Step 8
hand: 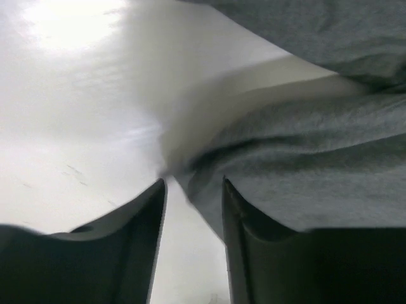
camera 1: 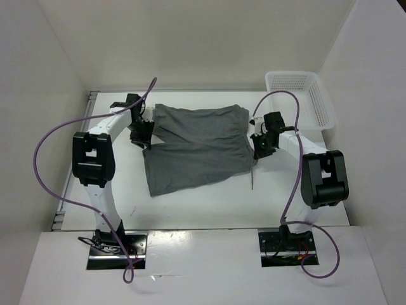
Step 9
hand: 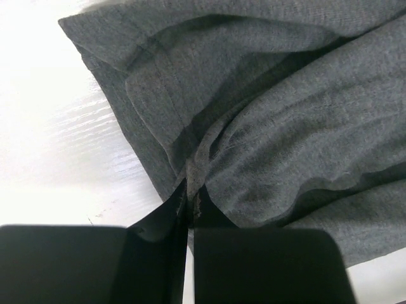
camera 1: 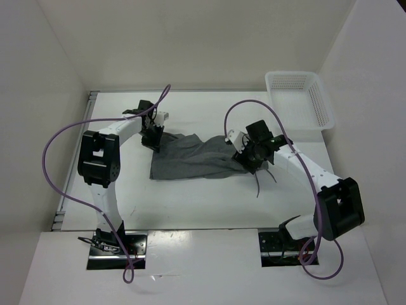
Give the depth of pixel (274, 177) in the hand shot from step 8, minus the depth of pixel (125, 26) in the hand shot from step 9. 7.9 centimetres
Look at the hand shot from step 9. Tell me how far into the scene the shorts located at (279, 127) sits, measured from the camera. 13.3 centimetres
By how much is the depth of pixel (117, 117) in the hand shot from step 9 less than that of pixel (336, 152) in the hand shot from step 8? 3.9 centimetres
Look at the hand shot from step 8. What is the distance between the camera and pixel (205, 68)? 15.0 centimetres
